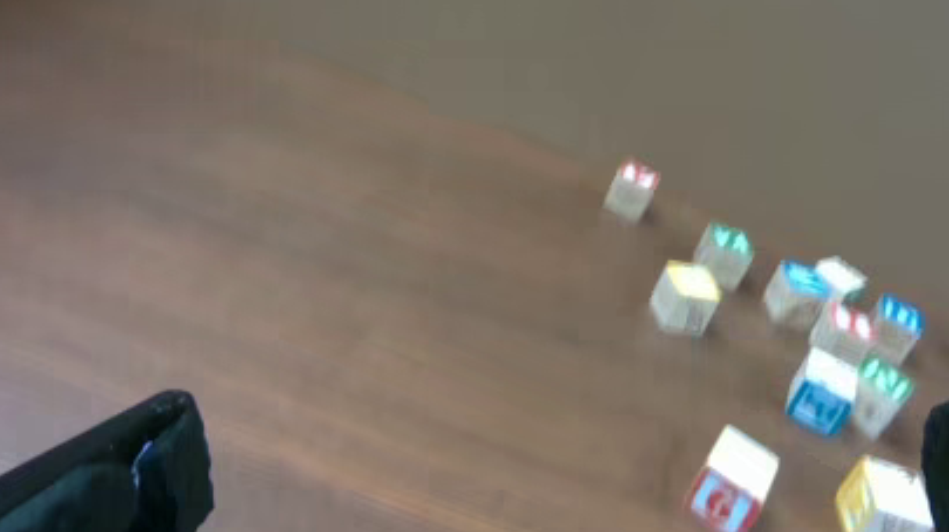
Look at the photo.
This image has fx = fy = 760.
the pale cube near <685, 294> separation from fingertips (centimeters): 38
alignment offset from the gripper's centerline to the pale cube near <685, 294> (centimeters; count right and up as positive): [6, -20]
